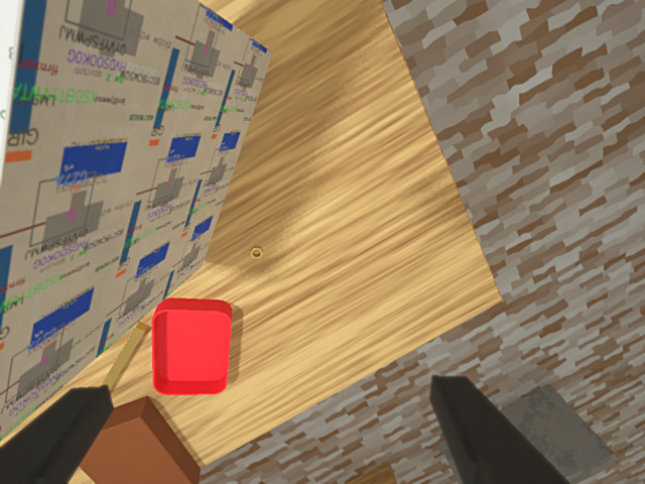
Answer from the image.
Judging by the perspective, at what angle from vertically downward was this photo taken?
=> 26 degrees.
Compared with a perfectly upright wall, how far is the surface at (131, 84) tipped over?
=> 18 degrees.
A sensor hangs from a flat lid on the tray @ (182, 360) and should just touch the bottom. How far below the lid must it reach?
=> 17mm.
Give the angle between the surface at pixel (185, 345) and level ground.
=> 0 degrees.
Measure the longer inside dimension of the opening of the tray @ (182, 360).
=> 90mm.
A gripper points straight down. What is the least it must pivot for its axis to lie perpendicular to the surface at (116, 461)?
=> 0 degrees.
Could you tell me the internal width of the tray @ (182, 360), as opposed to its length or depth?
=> 62mm.
